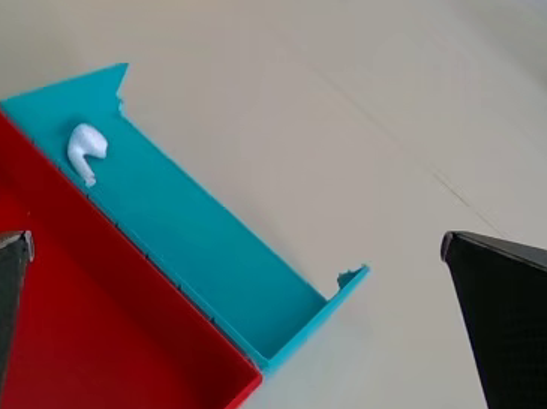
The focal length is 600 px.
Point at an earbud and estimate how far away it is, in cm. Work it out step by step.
Position in the image: (86, 141)
Opposite edges: (78, 171), (95, 129)
Span in the image = sqrt((95 - 78)^2 + (171 - 129)^2) = 45 px
True span: about 2.2 cm
Depth = focal length * true span / span in the image = 600 * 2.2 / 45 = 29.3 cm
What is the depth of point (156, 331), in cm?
23.2
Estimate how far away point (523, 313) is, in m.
0.077
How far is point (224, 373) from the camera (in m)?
0.217
